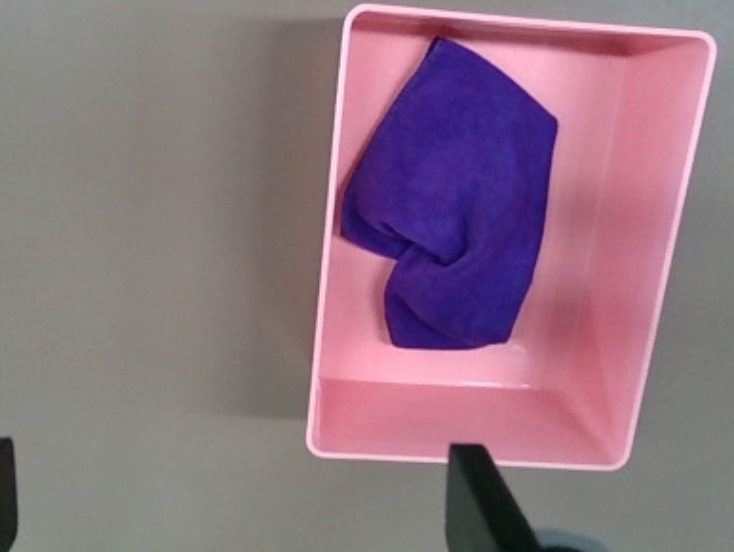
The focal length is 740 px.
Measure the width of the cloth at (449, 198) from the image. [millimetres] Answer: 160 mm
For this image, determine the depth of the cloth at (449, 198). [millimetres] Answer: 562 mm
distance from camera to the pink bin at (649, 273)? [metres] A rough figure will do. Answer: 0.53 m
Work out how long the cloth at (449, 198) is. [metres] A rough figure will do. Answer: 0.24 m
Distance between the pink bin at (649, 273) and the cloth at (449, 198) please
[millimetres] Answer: 151 mm
